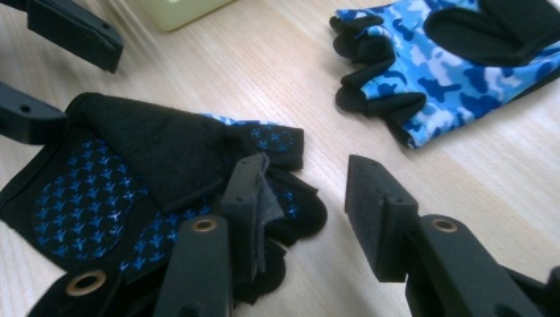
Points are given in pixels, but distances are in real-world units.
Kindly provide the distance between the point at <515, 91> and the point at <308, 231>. 0.109m.
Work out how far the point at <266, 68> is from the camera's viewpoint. 0.158m.
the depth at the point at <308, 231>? 0.115m.
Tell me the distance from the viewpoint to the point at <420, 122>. 0.127m.
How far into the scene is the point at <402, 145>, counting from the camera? 0.132m.
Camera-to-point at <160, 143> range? 0.123m.
